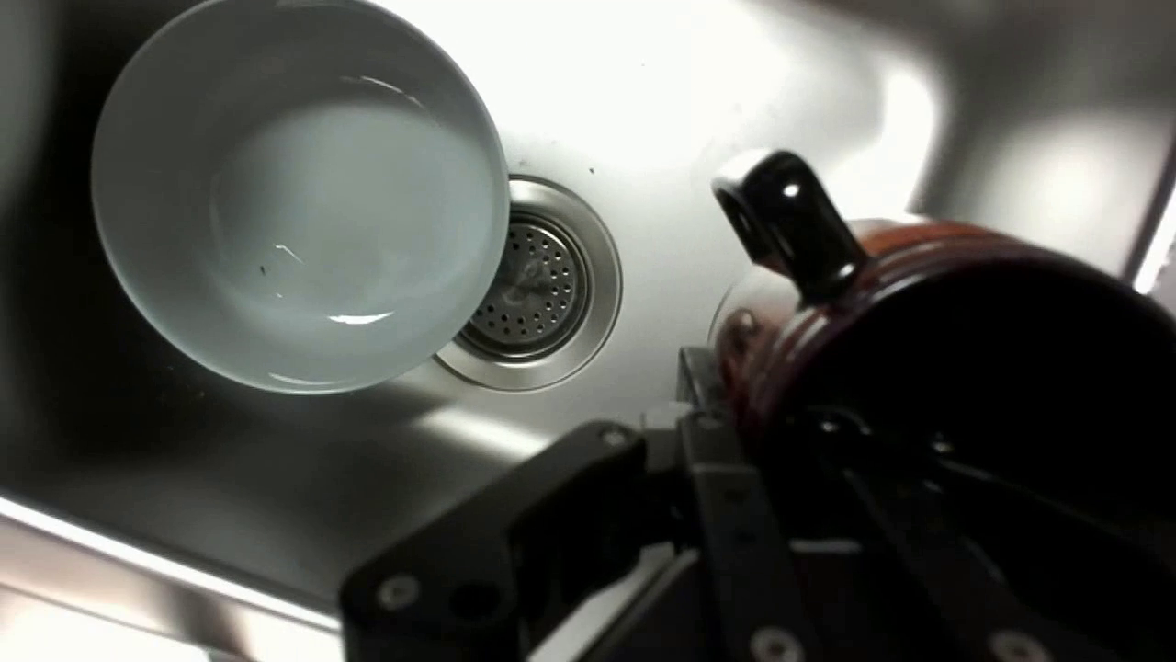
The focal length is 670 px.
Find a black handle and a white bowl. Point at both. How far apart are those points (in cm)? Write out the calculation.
Black handle: at (800, 226), depth ≈ 13.5 cm
White bowl: at (302, 199), depth ≈ 35.7 cm
Gap across the image ≈ 20.2 cm
Depth gap = 35.7 - 13.5 = 22.2 cm
Distance = √(gap across the image² + depth gap²) = √(20.2² + 22.2²) = 30.0 cm
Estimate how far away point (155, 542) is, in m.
0.241
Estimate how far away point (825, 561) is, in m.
0.097
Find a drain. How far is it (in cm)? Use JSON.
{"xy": [541, 294], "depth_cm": 37.7}
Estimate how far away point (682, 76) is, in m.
0.362
